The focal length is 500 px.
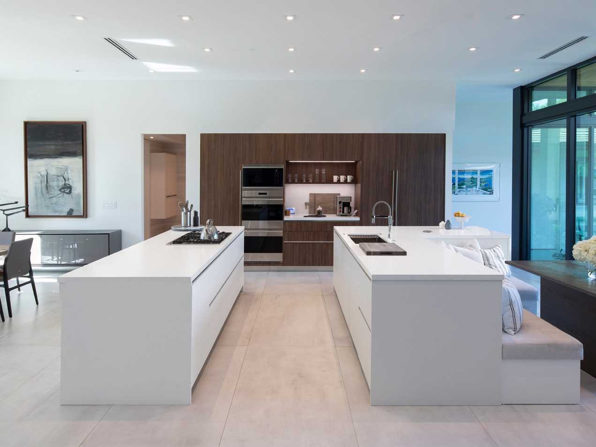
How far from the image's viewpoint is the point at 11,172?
829 centimetres

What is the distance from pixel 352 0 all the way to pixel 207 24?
1.62 meters

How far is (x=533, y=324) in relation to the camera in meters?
3.20

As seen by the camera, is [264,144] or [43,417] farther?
[264,144]

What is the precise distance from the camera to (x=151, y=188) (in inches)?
420

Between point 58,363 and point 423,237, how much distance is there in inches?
137

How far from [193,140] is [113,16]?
10.5 feet

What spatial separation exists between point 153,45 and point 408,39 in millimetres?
2976

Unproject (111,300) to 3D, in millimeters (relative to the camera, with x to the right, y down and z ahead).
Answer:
(-1092, 457, 3064)

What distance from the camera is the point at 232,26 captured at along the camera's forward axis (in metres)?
5.21

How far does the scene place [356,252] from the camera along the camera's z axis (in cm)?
396

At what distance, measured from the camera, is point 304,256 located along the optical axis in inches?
315

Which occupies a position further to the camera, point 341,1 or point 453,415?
point 341,1

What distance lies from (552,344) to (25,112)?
8272mm

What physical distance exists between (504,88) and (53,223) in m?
7.65

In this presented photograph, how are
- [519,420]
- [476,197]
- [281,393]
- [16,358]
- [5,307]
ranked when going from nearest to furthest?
[519,420] < [281,393] < [16,358] < [5,307] < [476,197]

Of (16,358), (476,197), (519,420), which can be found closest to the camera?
(519,420)

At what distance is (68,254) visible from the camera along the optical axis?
7902mm

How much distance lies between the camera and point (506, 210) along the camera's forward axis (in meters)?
10.0

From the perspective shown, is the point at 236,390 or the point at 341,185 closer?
the point at 236,390

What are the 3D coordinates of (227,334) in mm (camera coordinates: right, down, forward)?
(-627, 994, 4554)

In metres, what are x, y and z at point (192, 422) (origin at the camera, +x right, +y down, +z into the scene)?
(-0.58, 1.11, 2.85)

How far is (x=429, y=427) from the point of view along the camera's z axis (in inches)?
105
